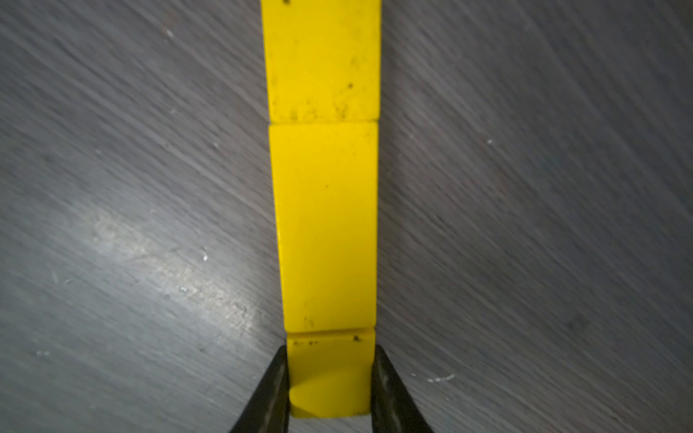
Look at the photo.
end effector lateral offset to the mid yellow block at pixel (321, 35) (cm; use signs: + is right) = -0.4
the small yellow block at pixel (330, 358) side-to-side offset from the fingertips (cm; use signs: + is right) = -0.2
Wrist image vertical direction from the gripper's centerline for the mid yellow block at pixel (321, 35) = up
